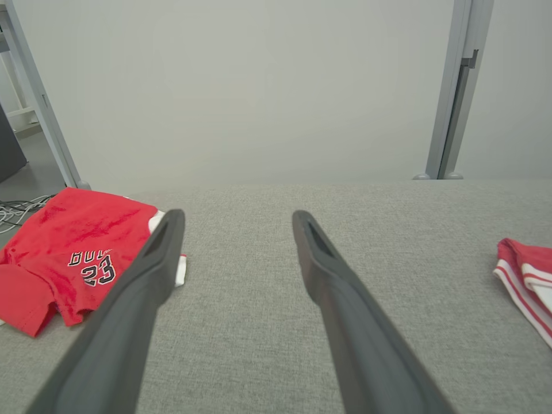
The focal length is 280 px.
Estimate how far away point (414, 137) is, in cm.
62.5
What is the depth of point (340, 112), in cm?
63.2
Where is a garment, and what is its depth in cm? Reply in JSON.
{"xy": [52, 275], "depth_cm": 25.8}
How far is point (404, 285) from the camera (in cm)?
22.3
